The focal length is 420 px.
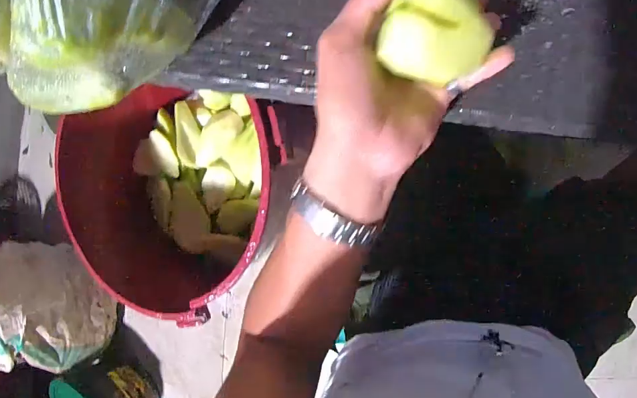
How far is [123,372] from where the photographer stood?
118.4 cm

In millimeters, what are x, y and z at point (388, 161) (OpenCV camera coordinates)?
(44, -23, 257)

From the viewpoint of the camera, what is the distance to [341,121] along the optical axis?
0.251 m

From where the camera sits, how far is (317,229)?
0.943ft

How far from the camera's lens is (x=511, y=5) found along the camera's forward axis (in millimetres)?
277

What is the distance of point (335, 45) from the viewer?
0.240 metres

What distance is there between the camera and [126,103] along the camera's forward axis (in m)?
0.824

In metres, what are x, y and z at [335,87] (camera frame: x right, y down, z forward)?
(0.010, -0.068, 0.246)

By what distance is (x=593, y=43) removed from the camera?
0.872 ft

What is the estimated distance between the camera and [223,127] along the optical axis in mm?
811

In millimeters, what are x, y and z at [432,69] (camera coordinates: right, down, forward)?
(67, -76, 230)

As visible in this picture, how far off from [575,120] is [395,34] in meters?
0.179

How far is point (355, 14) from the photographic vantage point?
236 mm

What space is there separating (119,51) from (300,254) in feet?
0.635

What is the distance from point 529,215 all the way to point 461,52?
0.228m
